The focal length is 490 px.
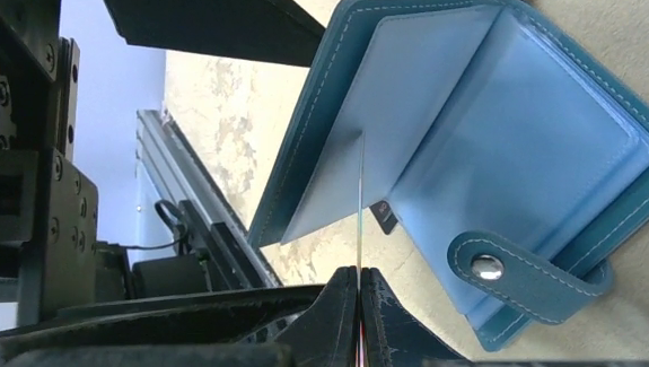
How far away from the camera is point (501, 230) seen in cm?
16.8

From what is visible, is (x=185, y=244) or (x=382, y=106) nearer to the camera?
(x=382, y=106)

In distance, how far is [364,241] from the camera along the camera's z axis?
25.7 cm

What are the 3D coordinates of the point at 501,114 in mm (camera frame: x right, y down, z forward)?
(61, -24, 164)

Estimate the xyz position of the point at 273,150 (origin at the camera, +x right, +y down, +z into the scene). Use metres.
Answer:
(-0.034, -0.022, 0.341)

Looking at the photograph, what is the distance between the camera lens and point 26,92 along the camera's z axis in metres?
0.139

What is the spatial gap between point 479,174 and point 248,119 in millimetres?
233

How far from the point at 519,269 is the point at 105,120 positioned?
59.9 cm

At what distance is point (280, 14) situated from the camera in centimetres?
15.4

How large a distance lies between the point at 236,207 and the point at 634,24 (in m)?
0.327

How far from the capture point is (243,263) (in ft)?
1.323

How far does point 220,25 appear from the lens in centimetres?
16.3

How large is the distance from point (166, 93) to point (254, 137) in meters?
0.244

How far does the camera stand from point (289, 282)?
33.6cm

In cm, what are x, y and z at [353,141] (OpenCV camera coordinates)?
(1.0, -1.4, 16.2)

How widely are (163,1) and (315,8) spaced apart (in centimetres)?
14.4

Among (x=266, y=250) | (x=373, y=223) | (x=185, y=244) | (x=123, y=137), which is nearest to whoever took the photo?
(x=373, y=223)

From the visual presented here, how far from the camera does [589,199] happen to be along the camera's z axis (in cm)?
14.0

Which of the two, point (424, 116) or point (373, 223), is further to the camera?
point (373, 223)

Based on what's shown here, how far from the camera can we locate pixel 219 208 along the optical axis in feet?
1.453

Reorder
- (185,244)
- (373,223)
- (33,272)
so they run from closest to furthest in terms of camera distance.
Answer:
(33,272)
(373,223)
(185,244)

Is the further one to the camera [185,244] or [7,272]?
[185,244]

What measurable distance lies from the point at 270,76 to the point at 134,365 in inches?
12.41
